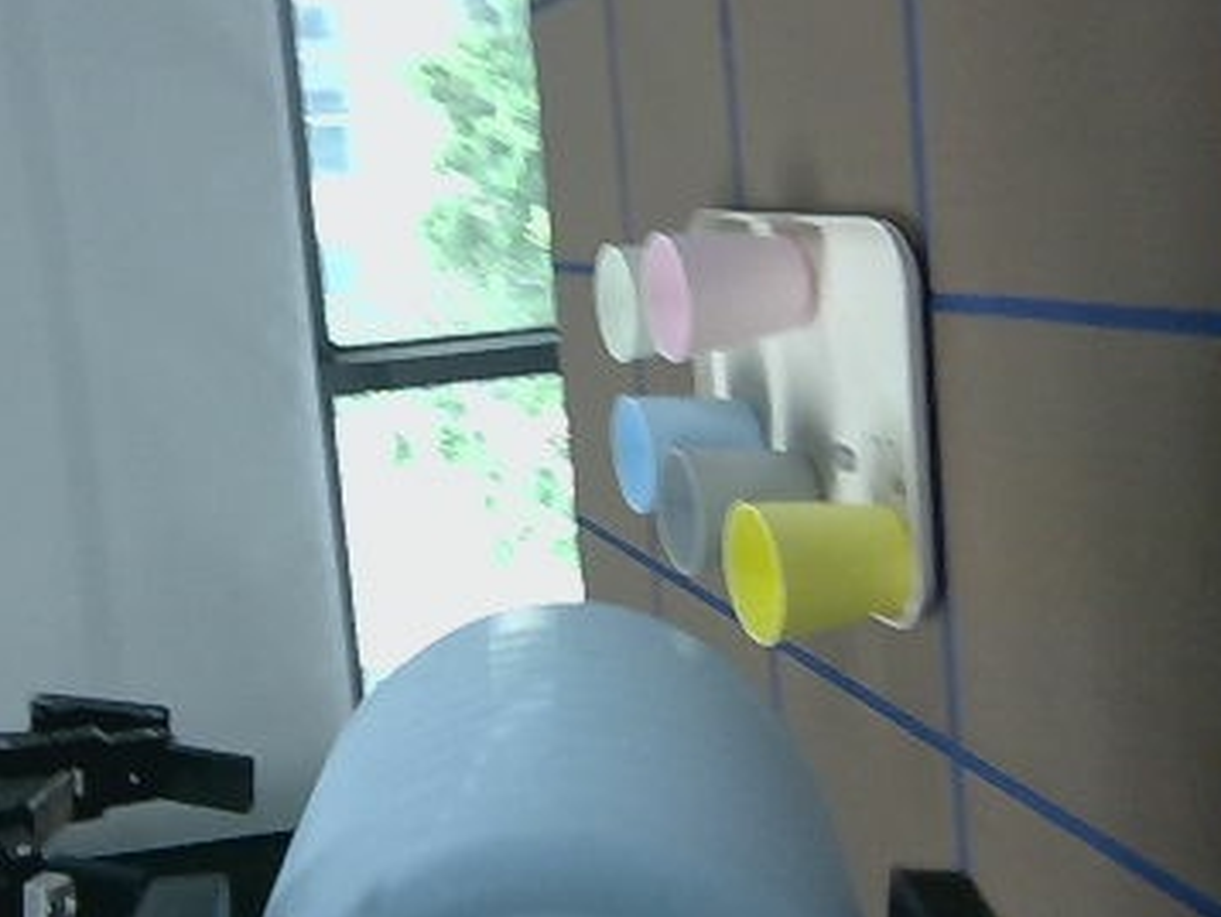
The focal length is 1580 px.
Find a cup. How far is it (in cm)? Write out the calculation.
Pixel: (815, 566)
Edges: (727, 575), (915, 561)
Apparent size = sqrt((915 - 727)**2 + (575 - 561)**2) = 189 px
Real size ~ 10.3 cm
Distance = focal length * real size / apparent size = 1580 * 10.3 / 189 = 86.1 cm
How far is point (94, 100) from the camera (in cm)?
229.7
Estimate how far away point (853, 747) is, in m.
1.00
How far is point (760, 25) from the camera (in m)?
1.01
